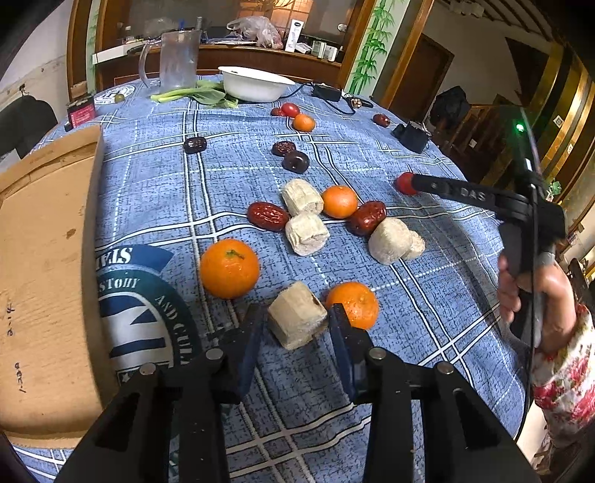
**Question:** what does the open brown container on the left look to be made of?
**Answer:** cardboard

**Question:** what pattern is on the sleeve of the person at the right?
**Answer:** red floral on white

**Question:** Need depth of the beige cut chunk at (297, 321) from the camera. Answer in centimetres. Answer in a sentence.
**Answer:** The beige cut chunk at (297, 321) sits about 10.9 cm away.

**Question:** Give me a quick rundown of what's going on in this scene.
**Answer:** Black gripper jaws are closing around a pale cut chunk on a cloth-covered table, with orange fruits, dark red dried fruits and more pale chunks scattered around. At the right, a hand holds another black gripper device with a small red item at its tip. An open container sits at the left, and a white bowl, a clear pitcher and some green vegetables are at the back.

